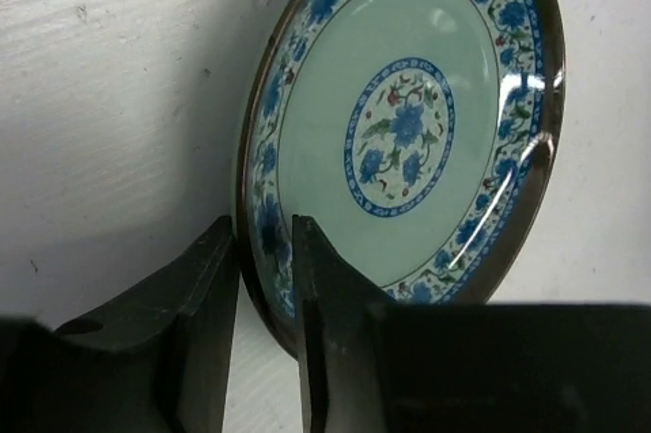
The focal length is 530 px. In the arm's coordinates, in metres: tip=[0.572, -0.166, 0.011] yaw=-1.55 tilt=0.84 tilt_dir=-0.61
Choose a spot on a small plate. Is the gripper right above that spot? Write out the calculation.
Small plate: pixel (402, 120)
Where the gripper would land: (262, 225)
Error right in the picture ≈ 0.056 m
Error up in the picture ≈ 0.025 m
Picture right, in the arm's axes = (cos(yaw), sin(yaw)) = (cos(-1.55), sin(-1.55)) = (0.021, -1.000)
Picture up, in the arm's axes = (-sin(yaw), cos(yaw)) = (1.000, 0.021)
Move = error right * picture right + error up * picture up = 0.056 * (0.021, -1.000) + 0.025 * (1.000, 0.021) = (0.026, -0.055) m
New position = tip + move = (0.572, -0.166) + (0.026, -0.055) = (0.598, -0.221) m
Length of the move = sqrt(0.026^2 + (-0.055)^2) = 0.061 m
Lined up (within 0.02 m)? 0.061 >= 0.02, so no
